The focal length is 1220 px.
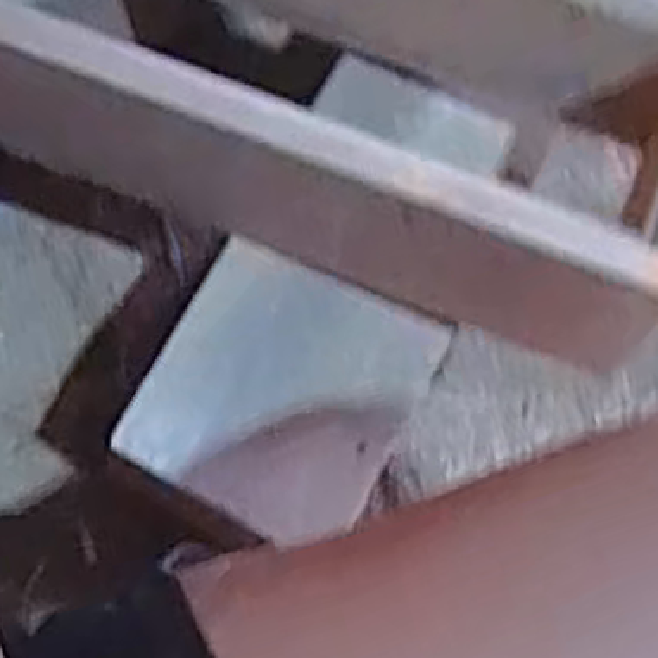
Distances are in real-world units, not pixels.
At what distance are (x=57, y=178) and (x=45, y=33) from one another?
0.248 meters

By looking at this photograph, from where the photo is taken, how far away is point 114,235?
0.777m

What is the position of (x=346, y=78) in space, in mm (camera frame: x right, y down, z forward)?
(9, -139, 675)

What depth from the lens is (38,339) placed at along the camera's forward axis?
774mm

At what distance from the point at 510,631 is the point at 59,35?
335 millimetres

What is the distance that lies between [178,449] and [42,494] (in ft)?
0.580

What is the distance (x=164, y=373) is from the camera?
2.029ft

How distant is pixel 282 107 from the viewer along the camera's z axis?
0.522 m

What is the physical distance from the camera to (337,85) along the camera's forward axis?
2.221 feet

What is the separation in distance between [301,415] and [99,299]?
21.0 cm

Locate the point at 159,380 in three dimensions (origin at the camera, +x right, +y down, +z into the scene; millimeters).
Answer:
(-86, 26, 616)

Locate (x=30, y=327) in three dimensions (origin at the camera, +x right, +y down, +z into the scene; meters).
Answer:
(-0.192, -0.001, 0.775)

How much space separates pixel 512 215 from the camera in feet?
1.659

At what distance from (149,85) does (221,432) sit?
0.610 feet

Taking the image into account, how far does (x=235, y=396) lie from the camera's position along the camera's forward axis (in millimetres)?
626

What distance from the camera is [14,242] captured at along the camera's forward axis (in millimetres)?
778

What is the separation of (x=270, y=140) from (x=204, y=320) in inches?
5.42

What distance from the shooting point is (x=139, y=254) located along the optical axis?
0.773 meters
